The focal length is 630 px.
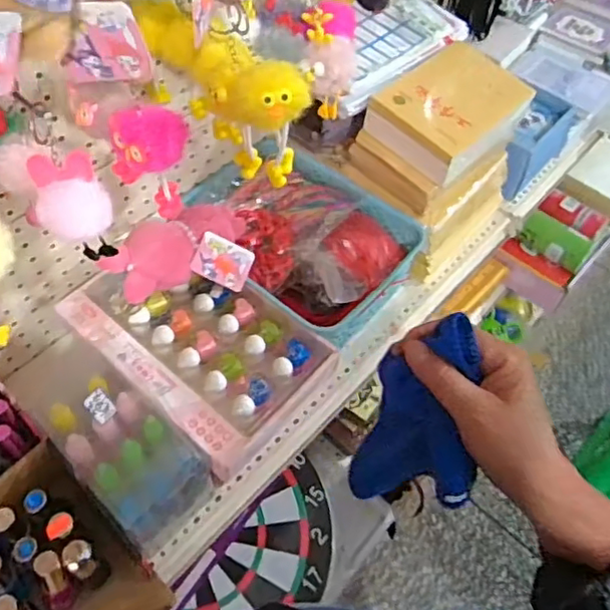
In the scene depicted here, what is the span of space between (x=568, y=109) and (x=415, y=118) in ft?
1.033

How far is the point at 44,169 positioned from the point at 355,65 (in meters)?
0.409

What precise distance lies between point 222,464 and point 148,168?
28.7cm

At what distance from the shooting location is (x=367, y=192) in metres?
0.791

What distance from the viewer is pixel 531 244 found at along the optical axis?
106.8 centimetres

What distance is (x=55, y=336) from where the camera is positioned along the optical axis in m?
0.764

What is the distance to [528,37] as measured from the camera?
976 mm

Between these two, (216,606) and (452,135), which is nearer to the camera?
(452,135)

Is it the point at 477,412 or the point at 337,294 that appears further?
the point at 337,294

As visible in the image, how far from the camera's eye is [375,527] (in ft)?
2.869

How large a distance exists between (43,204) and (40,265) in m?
0.237

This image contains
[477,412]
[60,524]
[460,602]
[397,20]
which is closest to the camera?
[477,412]

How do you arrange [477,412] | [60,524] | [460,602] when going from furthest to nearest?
[460,602]
[60,524]
[477,412]

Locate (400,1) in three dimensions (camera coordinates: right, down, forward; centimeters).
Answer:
(12.1, -38.7, 76.9)

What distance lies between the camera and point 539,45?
38.95 inches

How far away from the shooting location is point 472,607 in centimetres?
136.9

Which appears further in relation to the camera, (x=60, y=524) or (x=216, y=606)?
(x=216, y=606)

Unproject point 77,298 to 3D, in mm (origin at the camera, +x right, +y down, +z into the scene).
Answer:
(-251, -10, 693)

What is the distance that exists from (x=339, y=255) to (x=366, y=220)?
0.063m

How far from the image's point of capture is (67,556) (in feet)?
1.895

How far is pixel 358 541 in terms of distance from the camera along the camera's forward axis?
0.858 metres

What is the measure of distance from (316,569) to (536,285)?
57.8 cm

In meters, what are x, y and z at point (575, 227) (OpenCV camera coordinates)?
(0.461, -0.138, 1.082)
